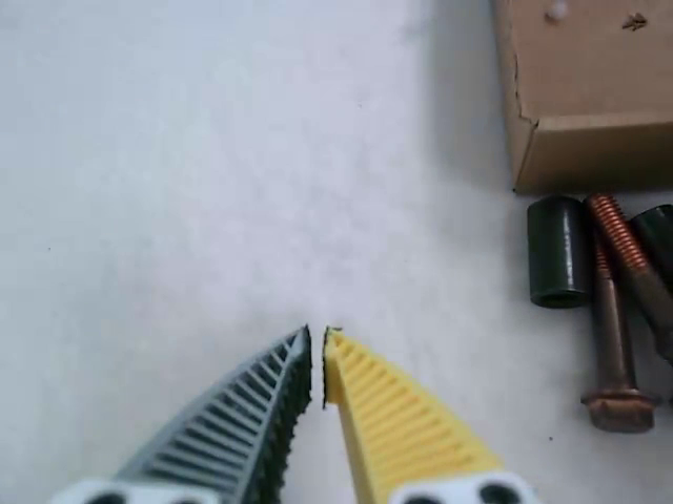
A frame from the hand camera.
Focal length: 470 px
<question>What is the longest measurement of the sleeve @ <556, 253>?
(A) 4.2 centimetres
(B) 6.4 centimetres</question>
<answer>A</answer>
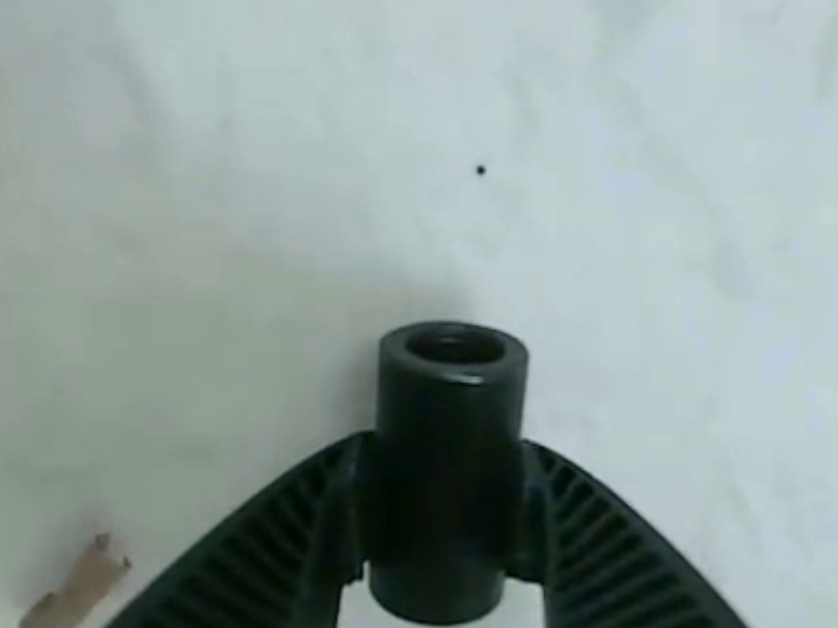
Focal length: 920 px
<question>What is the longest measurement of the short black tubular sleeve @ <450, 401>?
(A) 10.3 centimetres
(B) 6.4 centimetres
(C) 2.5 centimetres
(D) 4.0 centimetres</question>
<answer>D</answer>
